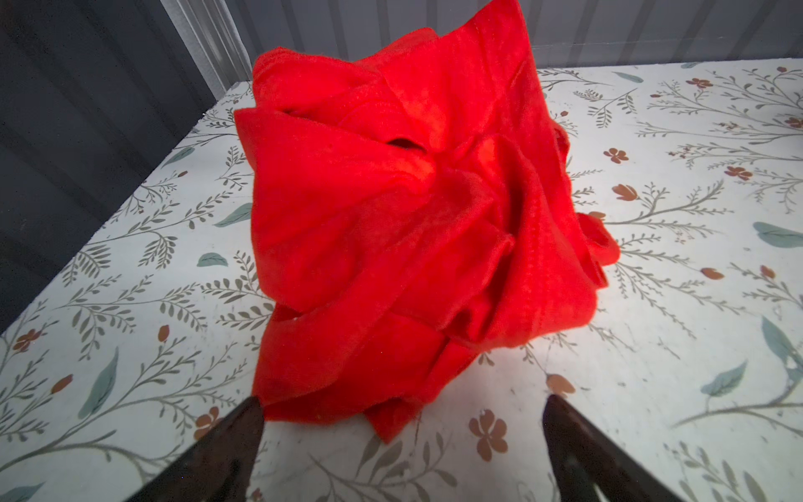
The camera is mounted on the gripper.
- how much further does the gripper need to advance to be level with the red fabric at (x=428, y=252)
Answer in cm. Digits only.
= 1.8
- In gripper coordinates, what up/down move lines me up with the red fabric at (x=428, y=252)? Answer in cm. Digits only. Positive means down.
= -4.7
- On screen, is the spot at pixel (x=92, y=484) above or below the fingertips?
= below
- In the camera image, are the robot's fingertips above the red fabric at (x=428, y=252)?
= no
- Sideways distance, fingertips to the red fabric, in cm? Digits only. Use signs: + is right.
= 0.9
